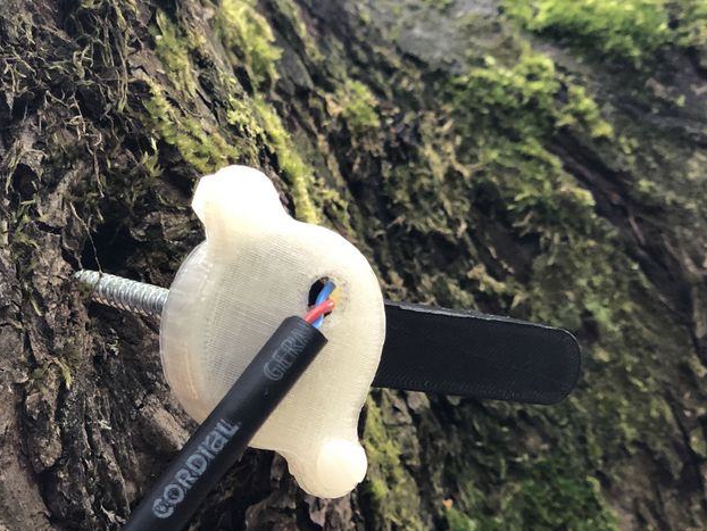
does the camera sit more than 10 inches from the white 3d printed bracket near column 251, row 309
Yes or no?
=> no
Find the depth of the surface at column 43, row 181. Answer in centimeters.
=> 16.0 centimeters or so.
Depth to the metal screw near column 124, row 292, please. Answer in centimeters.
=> That's 15.1 centimeters.
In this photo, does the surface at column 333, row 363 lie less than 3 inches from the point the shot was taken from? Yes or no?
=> no
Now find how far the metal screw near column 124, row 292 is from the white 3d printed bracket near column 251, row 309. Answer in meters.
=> Somewhere around 0.025 meters.
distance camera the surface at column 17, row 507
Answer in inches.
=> Depth: 5.9 inches.
